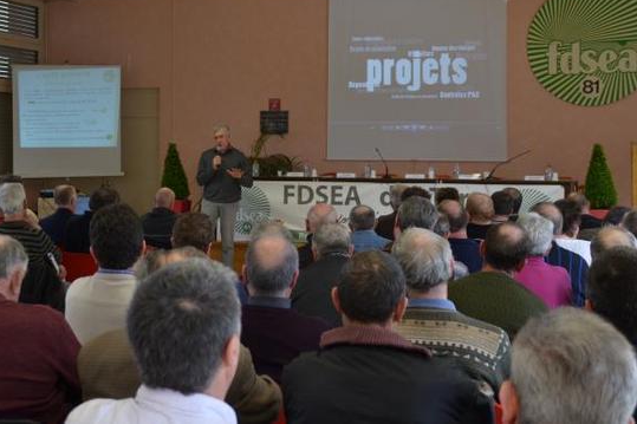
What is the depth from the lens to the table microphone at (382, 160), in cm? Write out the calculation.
Opposite edges: (378, 147), (387, 178)
Real span across the view ≈ 38.5 cm
Span in pixels = √((387 − 378)² + (178 − 147)²) = 32 px
Focal length ≈ 890 px
Depth = focal length × real span ÷ span in pixels = 890 × 38.5 ÷ 32 = 1070.8 cm
